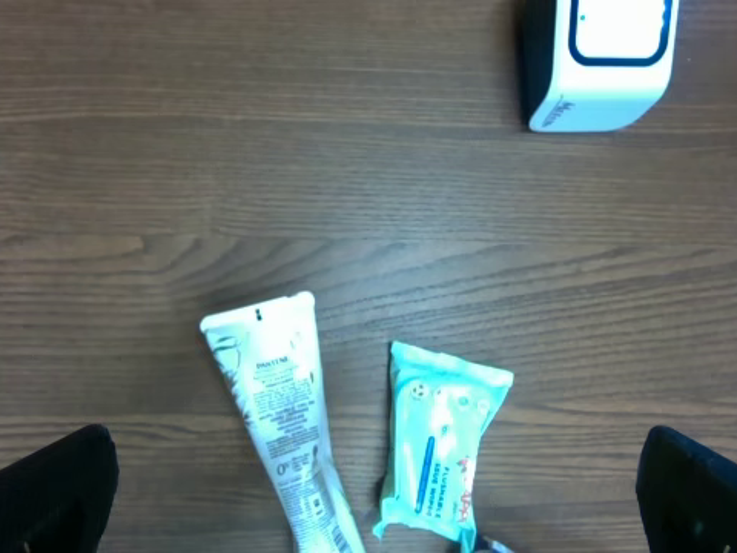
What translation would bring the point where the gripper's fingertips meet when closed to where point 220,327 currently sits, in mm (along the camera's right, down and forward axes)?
(-96, 0, 231)

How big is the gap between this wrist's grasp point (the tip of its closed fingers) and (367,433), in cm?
27.4

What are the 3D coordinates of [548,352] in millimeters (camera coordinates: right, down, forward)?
(138, 58, 382)

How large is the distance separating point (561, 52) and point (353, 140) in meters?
0.154

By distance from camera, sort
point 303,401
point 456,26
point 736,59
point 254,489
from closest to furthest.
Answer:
point 303,401 < point 254,489 < point 456,26 < point 736,59

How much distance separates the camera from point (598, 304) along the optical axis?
0.391 meters

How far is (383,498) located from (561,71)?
1.010 ft

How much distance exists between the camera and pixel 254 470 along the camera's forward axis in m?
0.344

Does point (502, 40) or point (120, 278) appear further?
point (502, 40)

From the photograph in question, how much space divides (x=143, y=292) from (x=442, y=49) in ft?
0.962

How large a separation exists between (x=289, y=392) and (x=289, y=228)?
11.9cm

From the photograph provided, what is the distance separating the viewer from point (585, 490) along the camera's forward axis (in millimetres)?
375

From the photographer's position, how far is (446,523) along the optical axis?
1.070 feet

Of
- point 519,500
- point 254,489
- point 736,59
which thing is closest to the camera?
point 254,489

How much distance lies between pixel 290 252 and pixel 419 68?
7.01 inches

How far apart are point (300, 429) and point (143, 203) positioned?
0.632 feet

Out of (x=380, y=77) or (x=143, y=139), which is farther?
(x=380, y=77)

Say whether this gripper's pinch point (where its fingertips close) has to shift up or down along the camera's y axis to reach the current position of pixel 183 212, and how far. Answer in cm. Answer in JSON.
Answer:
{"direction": "up", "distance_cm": 8.0}

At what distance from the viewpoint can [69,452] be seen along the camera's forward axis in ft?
0.271

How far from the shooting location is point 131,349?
13.43 inches

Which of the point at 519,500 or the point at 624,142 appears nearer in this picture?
the point at 519,500

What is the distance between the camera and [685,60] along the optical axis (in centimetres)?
42.6

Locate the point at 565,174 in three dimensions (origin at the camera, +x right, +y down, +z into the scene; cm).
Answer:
(15.8, -8.2, 39.9)

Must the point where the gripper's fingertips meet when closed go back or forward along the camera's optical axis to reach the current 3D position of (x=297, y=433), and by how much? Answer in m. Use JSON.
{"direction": "forward", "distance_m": 0.216}

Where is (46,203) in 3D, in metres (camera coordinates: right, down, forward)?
(-0.224, -0.051, 0.344)

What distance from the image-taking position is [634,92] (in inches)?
13.64

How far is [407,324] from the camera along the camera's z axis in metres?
0.369
